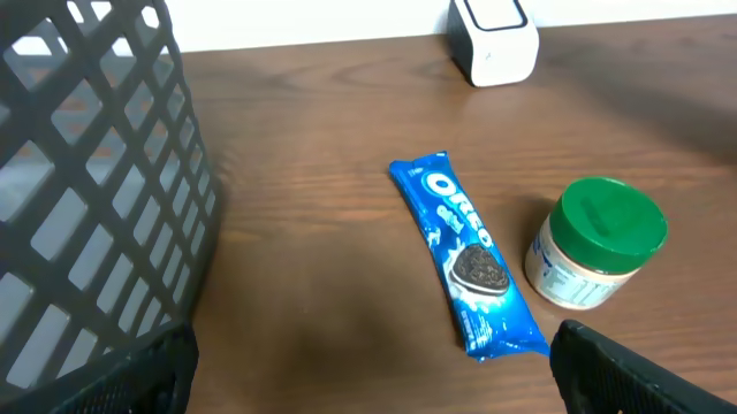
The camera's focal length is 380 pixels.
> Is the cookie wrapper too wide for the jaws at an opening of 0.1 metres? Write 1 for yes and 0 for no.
0
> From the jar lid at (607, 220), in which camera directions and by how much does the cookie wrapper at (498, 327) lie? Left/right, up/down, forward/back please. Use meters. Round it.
Left by 0.07 metres, down by 0.07 metres and forward by 0.02 metres.
